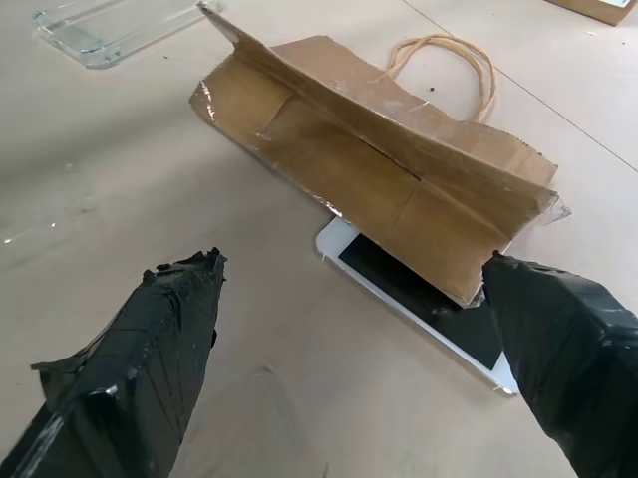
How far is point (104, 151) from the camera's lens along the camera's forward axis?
0.220m

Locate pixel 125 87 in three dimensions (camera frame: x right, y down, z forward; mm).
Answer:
(-121, -97, 250)

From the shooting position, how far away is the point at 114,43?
273mm

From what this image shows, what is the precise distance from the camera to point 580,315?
0.216 ft

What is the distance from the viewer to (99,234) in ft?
0.628

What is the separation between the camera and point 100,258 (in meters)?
0.185

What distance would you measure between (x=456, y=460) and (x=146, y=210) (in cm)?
18.2

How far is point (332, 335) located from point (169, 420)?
0.377 feet

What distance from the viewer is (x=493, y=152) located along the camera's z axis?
246mm

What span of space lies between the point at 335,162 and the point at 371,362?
0.377 feet

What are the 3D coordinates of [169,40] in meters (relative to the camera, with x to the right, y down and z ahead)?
(-0.104, -0.144, 0.282)

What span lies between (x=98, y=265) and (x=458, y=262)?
17.5 cm

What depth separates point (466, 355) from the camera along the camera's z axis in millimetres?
178

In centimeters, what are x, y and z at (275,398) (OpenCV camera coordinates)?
(-1.6, 6.5, 16.0)

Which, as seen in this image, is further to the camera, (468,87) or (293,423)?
(468,87)

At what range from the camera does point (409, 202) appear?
21.6 cm

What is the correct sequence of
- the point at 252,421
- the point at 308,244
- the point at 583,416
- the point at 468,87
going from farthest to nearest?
the point at 468,87, the point at 308,244, the point at 252,421, the point at 583,416

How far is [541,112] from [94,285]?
306 millimetres

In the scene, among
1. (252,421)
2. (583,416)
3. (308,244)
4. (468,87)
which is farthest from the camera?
(468,87)

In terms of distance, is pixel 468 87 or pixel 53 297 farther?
pixel 468 87

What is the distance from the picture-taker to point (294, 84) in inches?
9.55

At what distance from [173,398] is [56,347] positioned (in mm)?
124

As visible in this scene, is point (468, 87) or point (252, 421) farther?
point (468, 87)
